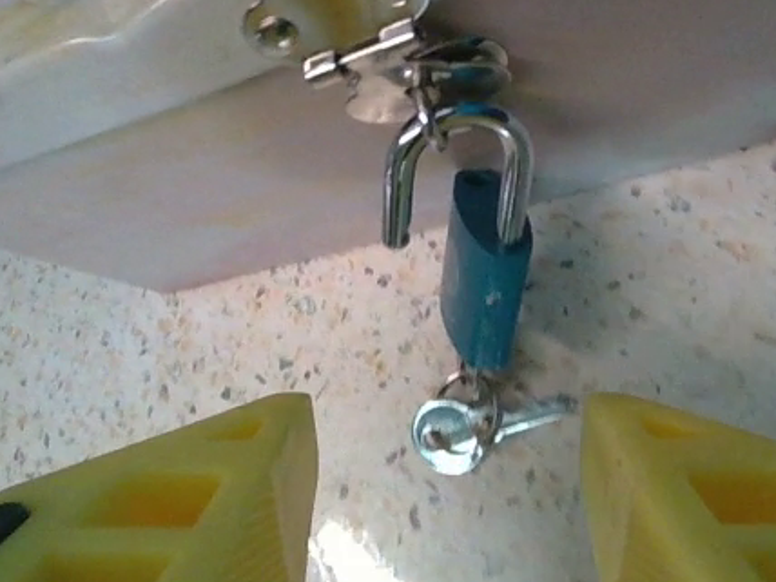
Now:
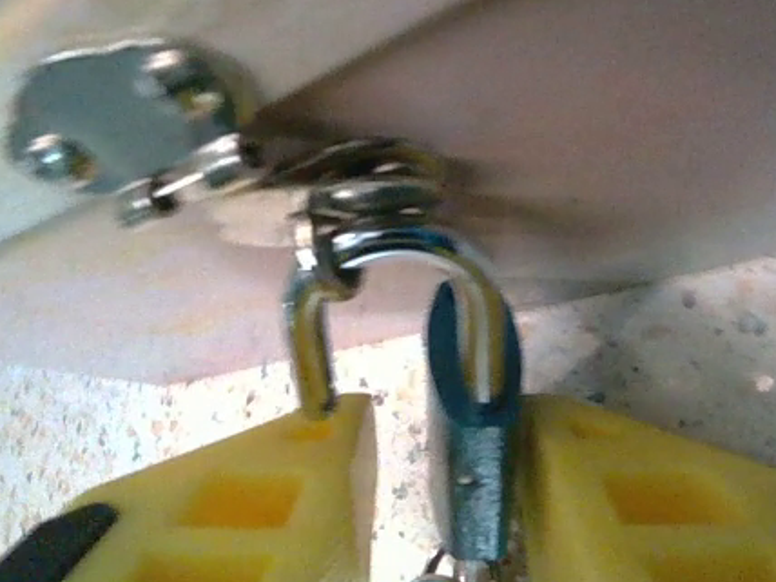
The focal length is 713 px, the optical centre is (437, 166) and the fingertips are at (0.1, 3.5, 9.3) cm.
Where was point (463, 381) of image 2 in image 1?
[496, 224]
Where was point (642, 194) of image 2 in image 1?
[625, 99]
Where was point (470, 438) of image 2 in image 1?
[497, 267]
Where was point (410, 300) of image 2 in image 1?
[427, 192]
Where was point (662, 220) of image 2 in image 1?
[632, 122]
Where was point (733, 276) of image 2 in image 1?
[668, 174]
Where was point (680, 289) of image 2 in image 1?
[630, 184]
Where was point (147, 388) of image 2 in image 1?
[152, 294]
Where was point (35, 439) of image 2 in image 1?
[26, 350]
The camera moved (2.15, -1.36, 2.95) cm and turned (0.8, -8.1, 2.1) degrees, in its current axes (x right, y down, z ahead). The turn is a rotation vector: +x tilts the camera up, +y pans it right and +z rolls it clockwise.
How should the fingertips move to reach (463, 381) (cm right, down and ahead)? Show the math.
Match in image 1: (496, 224)
Lens distortion: small
Without the rotation = (496, 224) rotated by (-0.8, 8.1, -2.1) degrees = (602, 231)
Parallax in y = 231 - 381 = -150 px
Pixels from centre = 231 - 166 = 65 px
Depth = (focal length · move down - pixels from centre · move ahead) / parallax = (713 · (-1.36) - 65 · 2.95) / (-150) = (-969.68 - 191.75) / (-150) = -1161.43 / (-150) = 7.7 cm
Right of the camera = (x - centre x) · depth / focal length = (463 - 437) · 7.7 / 713 = 0.3 cm
Down from the camera = (y - centre y) · depth / focal length = (381 - 166) · 7.7 / 713 = 2.3 cm
From the fingertips = (right, down, depth) - fingertips = (0.3, 2.3, 7.7) - (0.1, 3.5, 9.3) = (0.2, -1.2, -1.6) cm
Between the fingers? maybe
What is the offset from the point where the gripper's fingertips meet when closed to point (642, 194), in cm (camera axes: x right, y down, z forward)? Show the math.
Match in image 1: (625, 99)
Lens distortion: small
Without the rotation = (625, 99) rotated by (-0.8, 8.1, -2.1) degrees = (735, 97)
Parallax in y = 97 - 194 = -97 px
Pixels from centre = 97 - 166 = -69 px
Depth = (focal length · move down - pixels from centre · move ahead) / parallax = (713 · (-1.36) - (-69) · 2.95) / (-97) = (-969.68 - (-203.55)) / (-97) = -766.13 / (-97) = 7.9 cm
Right of the camera = (x - centre x) · depth / focal length = (642 - 437) · 7.9 / 713 = 2.3 cm
Down from the camera = (y - centre y) · depth / focal length = (194 - 166) · 7.9 / 713 = 0.3 cm
From the fingertips = (right, down, depth) - fingertips = (2.3, 0.3, 7.9) - (0.1, 3.5, 9.3) = (2.2, -3.2, -1.4) cm
Between the fingers? no
